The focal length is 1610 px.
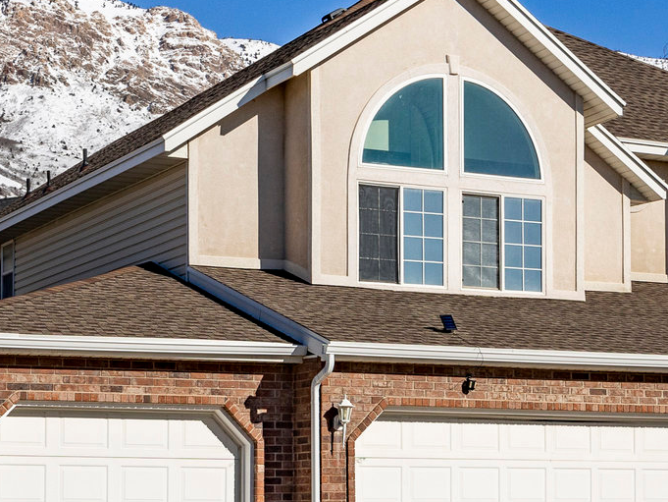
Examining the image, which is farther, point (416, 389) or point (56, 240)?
point (56, 240)

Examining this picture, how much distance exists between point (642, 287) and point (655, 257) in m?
1.00

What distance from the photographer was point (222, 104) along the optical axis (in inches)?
789

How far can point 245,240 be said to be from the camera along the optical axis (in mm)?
20364

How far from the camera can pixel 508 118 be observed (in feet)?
69.9

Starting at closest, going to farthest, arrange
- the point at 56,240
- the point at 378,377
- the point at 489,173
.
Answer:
the point at 378,377 → the point at 489,173 → the point at 56,240

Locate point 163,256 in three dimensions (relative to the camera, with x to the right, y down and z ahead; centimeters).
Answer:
(-221, 8, 2081)

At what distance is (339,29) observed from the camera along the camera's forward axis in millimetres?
20132

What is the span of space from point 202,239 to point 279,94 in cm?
218

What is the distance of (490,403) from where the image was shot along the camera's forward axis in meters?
18.2

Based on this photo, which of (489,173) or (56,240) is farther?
(56,240)

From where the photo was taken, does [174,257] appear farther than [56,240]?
No

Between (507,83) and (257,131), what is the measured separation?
11.2 ft

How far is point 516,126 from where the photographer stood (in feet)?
70.0

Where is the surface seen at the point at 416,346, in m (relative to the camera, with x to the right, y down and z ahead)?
(0.89, 1.03, 17.36)

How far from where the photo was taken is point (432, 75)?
2082 centimetres

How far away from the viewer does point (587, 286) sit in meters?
22.7

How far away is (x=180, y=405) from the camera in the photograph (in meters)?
17.2

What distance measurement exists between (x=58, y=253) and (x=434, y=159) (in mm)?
7273

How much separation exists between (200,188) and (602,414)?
5.65m

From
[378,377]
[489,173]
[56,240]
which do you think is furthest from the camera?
[56,240]

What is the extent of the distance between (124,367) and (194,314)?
4.36 feet

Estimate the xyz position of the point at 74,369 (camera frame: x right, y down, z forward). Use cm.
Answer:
(-269, 123, 1662)
